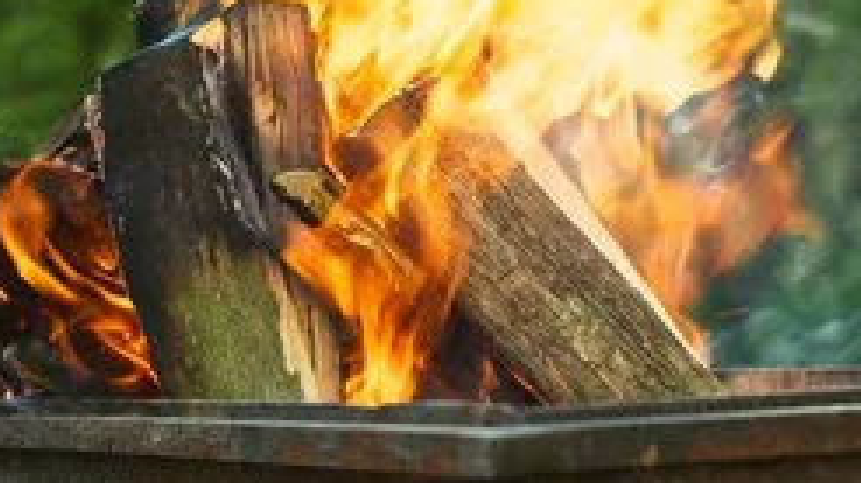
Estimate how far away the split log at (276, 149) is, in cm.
222.3
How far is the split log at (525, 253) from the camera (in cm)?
213.7
